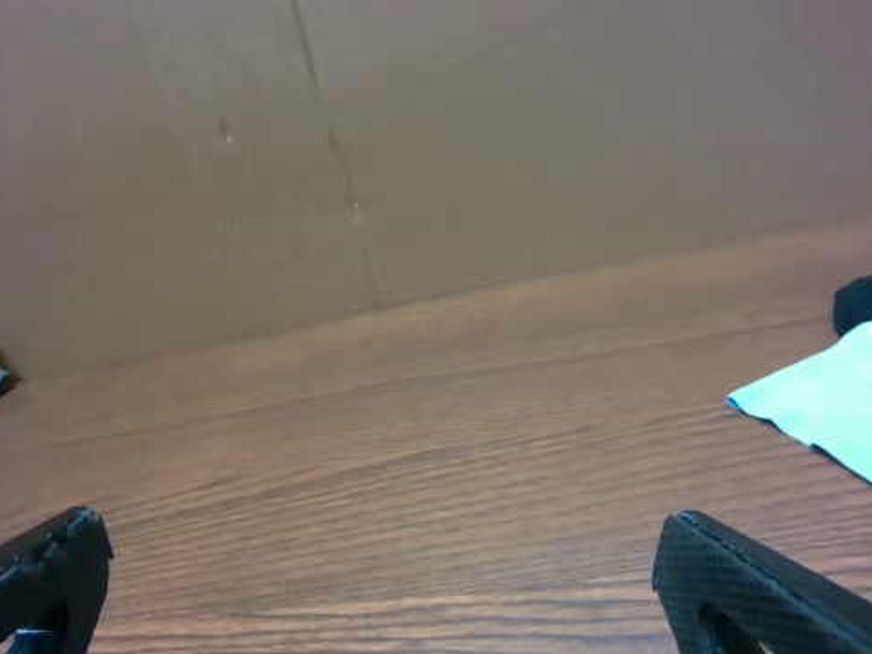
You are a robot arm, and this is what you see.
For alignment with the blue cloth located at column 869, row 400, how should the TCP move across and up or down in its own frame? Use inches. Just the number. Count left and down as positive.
-11.0, 4.2
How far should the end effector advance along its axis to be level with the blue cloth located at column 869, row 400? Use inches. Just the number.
8.6
